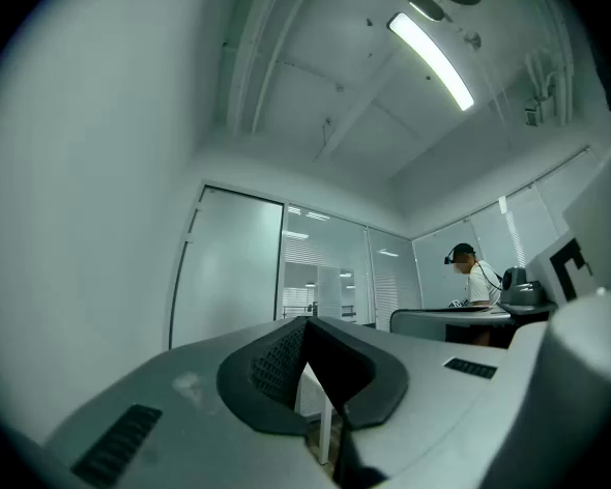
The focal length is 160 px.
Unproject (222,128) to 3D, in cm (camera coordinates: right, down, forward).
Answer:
(-109.8, -152.7, 162.5)

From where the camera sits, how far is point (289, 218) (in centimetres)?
171.6

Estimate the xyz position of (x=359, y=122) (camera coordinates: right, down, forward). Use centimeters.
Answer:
(82.7, -182.8, 192.3)

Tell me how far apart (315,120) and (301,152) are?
510mm

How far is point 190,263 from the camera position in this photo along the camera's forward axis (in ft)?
3.81

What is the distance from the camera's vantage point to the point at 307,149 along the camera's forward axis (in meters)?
2.18

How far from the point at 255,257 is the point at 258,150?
4.524ft

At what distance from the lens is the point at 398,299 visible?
2.18m

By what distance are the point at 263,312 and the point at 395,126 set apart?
3.13m

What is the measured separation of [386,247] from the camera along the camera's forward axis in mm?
2365

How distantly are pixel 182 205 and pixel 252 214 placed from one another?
687 millimetres

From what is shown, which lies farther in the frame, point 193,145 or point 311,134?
point 311,134

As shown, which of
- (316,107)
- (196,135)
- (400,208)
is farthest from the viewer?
(400,208)

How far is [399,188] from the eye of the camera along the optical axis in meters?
3.01

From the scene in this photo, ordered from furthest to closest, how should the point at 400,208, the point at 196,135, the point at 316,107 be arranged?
the point at 400,208, the point at 316,107, the point at 196,135

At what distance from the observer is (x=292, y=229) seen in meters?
1.69

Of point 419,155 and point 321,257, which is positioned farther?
point 419,155

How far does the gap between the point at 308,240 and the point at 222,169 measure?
1253 mm

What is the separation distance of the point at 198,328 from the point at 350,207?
2293 millimetres

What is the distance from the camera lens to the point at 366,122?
1.92m

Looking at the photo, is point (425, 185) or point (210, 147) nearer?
point (210, 147)

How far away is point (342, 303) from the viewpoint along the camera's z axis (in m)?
1.73

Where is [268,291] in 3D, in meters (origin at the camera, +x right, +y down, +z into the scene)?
(-0.344, 0.445, 1.417)
